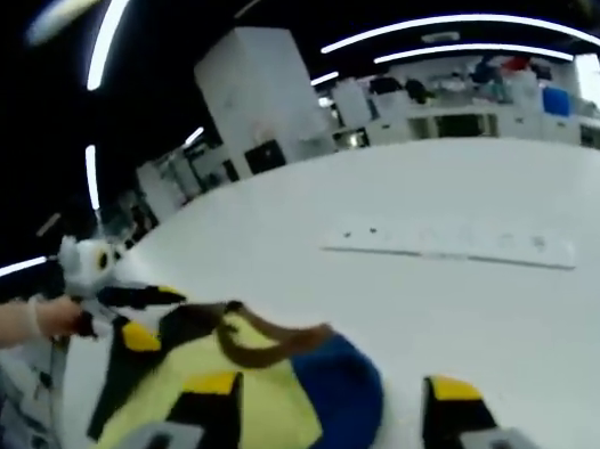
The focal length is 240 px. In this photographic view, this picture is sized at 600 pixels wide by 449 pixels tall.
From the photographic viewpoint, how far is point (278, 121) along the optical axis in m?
2.61

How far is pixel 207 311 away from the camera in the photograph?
0.27 metres

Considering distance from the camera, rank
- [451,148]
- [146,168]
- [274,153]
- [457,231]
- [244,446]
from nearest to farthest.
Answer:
[244,446] < [457,231] < [451,148] < [274,153] < [146,168]

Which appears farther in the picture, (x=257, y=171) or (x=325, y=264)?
(x=257, y=171)

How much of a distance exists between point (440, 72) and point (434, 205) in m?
5.57

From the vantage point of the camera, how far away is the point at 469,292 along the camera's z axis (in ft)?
0.54

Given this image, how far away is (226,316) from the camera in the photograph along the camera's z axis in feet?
0.81

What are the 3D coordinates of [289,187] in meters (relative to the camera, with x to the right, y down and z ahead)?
(-0.034, -0.114, 0.731)

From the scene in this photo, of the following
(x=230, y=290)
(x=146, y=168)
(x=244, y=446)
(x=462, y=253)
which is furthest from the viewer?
(x=146, y=168)

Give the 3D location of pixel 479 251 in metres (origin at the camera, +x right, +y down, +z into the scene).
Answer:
(0.186, 0.021, 0.199)

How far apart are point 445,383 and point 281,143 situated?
2.78 meters

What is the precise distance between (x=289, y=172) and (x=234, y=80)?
2.33m

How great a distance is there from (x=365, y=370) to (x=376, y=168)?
547 millimetres

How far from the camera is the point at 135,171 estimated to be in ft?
15.43

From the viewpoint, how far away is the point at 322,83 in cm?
473.5

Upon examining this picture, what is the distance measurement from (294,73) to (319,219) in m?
3.17

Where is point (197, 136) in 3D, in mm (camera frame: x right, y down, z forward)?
(-2332, -2073, 4866)

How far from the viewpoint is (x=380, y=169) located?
572 millimetres

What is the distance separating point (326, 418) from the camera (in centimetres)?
11.3

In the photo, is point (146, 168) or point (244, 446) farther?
point (146, 168)

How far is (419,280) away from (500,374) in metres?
0.12

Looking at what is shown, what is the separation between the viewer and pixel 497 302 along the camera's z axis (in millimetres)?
140

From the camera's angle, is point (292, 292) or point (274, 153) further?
point (274, 153)
